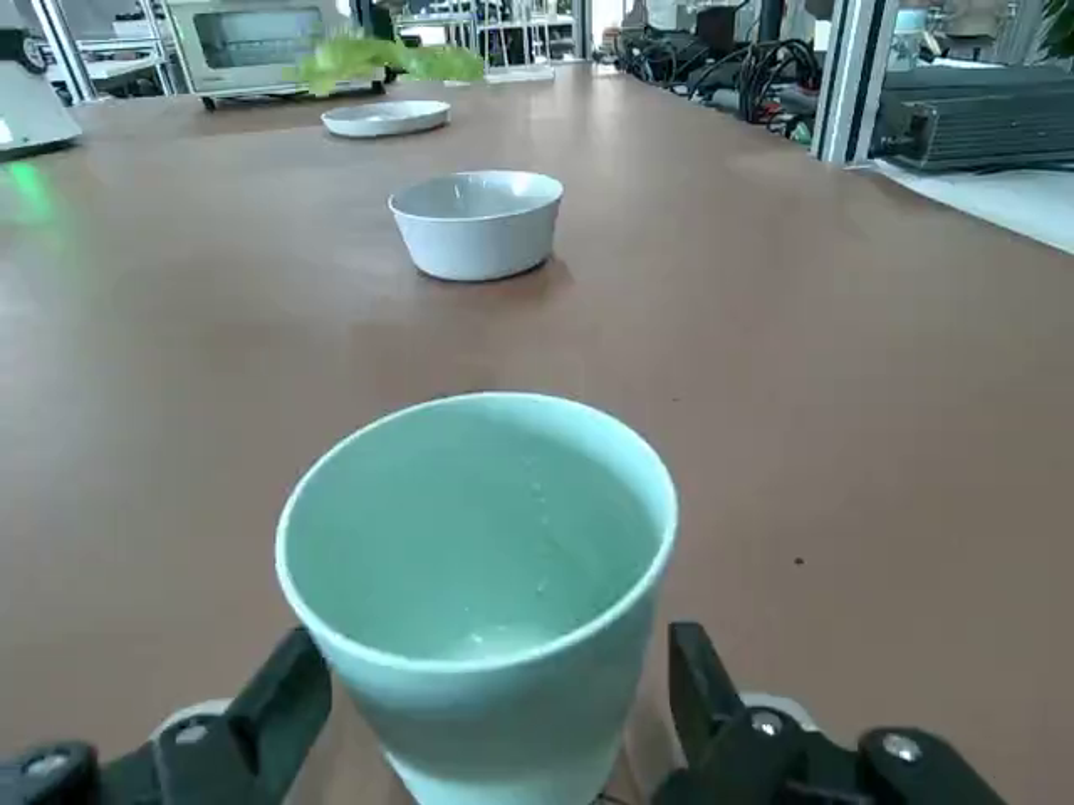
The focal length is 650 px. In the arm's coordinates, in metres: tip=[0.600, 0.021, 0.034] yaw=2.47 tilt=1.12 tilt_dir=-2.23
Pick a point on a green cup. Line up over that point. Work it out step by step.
Green cup: at (479, 572)
Spot straight below the gripper: (506, 661)
Offset right in the image: about -0.008 m
Offset up in the image: about 0.021 m
Image right, in the arm's axes = (cos(yaw), sin(yaw)) = (cos(2.47), sin(2.47)) = (-0.783, 0.622)
Image up, in the arm's axes = (-sin(yaw), cos(yaw)) = (-0.622, -0.783)
Move = offset right * image right + offset up * image up = -0.008 * (-0.783, 0.622) + 0.021 * (-0.622, -0.783) = (-0.007, -0.021) m
Goal = tip + move = (0.600, 0.021) + (-0.007, -0.021) = (0.593, 0.000) m
Length of the move = sqrt((-0.007)^2 + (-0.021)^2) = 0.022 m
Lined up before moving (within 0.02 m)? 0.022 >= 0.02, so no
